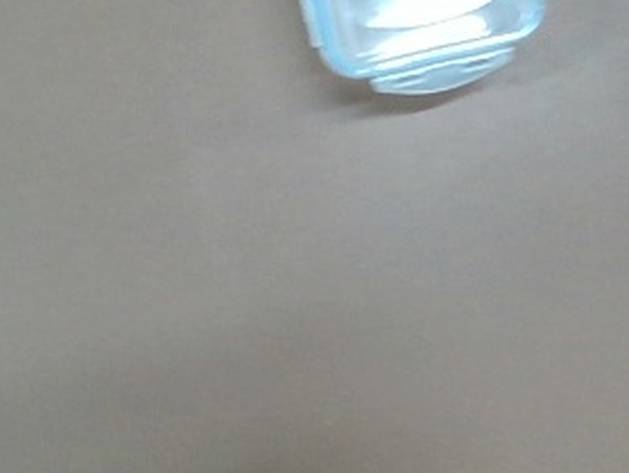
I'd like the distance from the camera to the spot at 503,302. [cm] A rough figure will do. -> About 59 cm.
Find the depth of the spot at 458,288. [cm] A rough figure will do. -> About 59 cm.
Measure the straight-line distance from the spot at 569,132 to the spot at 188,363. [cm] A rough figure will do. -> About 30 cm.
